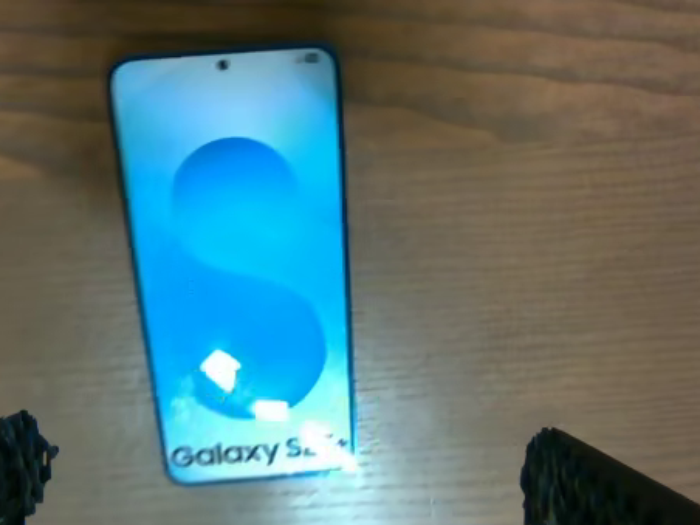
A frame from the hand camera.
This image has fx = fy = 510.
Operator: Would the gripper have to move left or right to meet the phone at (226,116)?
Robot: Left, that's it.
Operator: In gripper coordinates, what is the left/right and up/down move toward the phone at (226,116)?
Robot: The gripper should go 1.8 cm left and 4.8 cm up.
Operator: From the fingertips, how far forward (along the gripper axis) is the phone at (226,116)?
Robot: About 9.9 cm, forward only.
